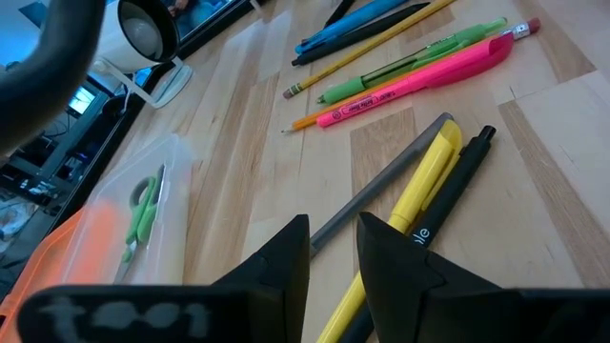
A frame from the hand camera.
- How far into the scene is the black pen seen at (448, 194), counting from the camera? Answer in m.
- Approximately 0.15m.
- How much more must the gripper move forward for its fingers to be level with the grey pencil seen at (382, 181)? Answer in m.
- Approximately 0.07m.
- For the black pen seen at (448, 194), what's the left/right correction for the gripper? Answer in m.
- 0.06m to the right.
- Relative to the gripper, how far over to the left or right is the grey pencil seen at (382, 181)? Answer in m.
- 0.03m to the right.
